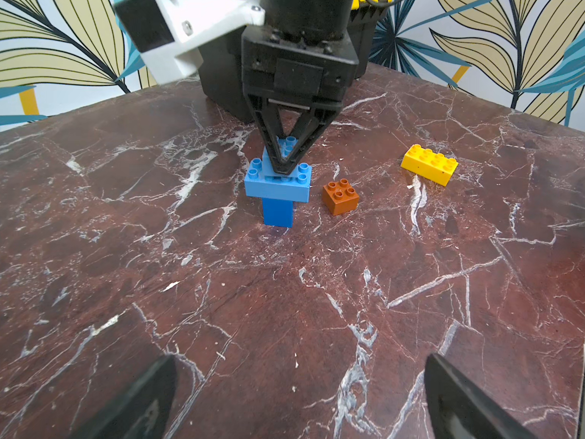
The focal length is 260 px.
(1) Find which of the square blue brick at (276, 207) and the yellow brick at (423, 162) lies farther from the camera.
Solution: The yellow brick
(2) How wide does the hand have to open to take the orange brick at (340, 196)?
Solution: 3.8 cm
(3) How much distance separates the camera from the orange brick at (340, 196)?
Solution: 28.7 cm
